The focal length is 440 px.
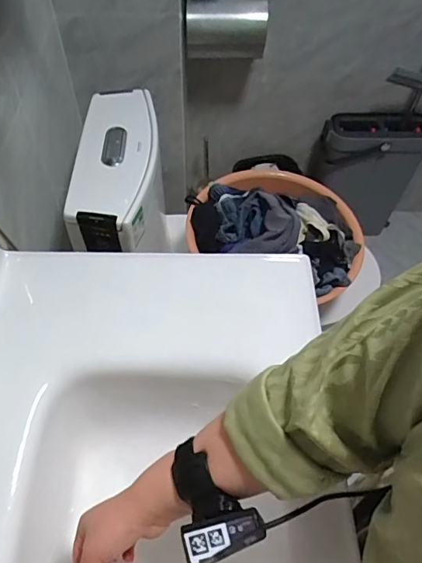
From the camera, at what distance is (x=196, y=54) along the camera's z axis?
1187 mm

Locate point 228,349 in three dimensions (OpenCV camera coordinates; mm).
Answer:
(26, 105, 674)

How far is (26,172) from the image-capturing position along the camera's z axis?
78.8 cm

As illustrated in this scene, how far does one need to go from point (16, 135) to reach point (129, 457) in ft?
1.856

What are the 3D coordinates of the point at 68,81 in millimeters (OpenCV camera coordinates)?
(-345, -482, 1058)

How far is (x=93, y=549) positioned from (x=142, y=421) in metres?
0.218

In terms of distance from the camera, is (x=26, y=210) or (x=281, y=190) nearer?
(x=26, y=210)

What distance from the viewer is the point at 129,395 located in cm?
58.0

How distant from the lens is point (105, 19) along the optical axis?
0.972 meters

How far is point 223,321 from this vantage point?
667 mm

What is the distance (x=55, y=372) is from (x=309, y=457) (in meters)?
0.400

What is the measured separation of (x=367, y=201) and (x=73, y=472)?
1.438 metres

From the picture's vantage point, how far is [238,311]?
66.2 centimetres

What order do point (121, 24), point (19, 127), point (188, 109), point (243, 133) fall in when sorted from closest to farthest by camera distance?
point (19, 127)
point (121, 24)
point (188, 109)
point (243, 133)

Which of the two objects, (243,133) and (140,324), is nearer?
(140,324)

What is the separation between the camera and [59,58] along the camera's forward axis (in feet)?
3.294

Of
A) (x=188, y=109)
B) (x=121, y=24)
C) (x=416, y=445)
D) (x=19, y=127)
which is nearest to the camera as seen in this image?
(x=416, y=445)

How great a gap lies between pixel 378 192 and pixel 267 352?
117.0 cm

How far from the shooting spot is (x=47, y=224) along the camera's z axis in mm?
882

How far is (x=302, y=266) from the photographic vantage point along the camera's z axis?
63.4 cm

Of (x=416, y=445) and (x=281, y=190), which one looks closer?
(x=416, y=445)

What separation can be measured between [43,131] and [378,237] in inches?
55.28

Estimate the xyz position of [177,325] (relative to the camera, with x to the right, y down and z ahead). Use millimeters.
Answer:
(-52, 68, 669)
